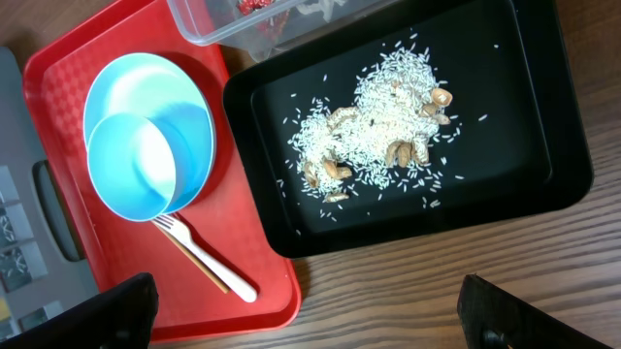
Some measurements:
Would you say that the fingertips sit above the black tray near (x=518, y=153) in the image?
No.
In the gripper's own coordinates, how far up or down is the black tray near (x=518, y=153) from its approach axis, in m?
Down by 0.025 metres.
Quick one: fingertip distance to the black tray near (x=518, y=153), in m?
Approx. 0.257 metres.
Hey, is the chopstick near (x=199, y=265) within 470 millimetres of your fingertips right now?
Yes.
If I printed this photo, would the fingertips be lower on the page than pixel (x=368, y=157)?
Yes.
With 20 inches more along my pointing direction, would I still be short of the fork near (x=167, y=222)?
No.
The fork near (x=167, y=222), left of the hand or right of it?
Left.
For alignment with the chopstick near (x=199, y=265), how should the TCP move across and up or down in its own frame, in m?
Left by 0.135 metres, down by 0.192 metres.
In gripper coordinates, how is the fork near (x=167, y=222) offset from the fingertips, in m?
Left by 0.175 metres, down by 0.145 metres, forward by 0.255 metres.
